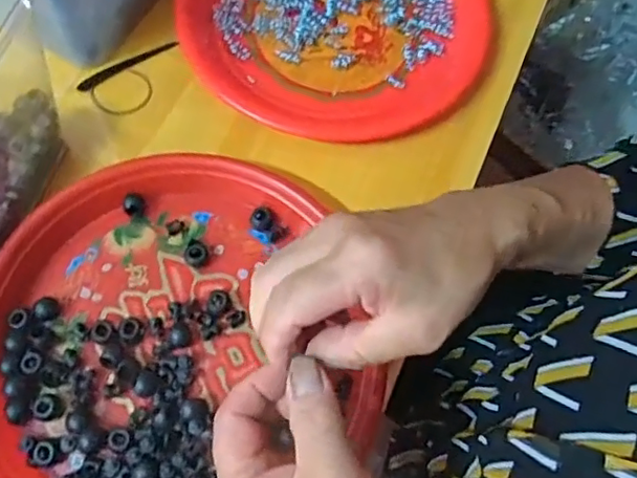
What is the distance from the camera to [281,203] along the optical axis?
393 mm

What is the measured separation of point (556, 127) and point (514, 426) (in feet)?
2.664

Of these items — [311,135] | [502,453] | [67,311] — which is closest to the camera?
[502,453]

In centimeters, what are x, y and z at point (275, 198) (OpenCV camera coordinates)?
(-2.9, -2.6, 39.2)

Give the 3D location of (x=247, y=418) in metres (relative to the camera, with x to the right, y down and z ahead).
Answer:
(-0.032, 0.080, 0.270)

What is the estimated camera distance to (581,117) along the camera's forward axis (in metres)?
0.983

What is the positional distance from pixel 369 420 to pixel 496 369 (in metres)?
0.093

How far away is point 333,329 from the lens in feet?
0.917

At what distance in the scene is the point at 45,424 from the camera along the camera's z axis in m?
0.341

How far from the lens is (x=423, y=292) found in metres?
0.260

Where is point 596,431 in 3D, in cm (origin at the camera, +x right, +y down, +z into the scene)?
(10.5, 7.3, 24.3)

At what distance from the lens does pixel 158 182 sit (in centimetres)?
39.0

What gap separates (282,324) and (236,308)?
0.122m

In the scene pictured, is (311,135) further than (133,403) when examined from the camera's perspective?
Yes

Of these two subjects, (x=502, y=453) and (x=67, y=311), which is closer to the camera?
(x=502, y=453)

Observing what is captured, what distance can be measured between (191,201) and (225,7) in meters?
0.167

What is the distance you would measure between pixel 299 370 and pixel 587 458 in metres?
0.116

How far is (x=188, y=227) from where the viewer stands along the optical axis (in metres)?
0.395

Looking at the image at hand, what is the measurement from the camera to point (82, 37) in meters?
0.409

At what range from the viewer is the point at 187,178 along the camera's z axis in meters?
0.390

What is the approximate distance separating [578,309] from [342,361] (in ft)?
0.355

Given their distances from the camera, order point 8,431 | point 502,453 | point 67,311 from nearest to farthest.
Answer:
point 502,453 < point 8,431 < point 67,311

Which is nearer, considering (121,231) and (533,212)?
(533,212)
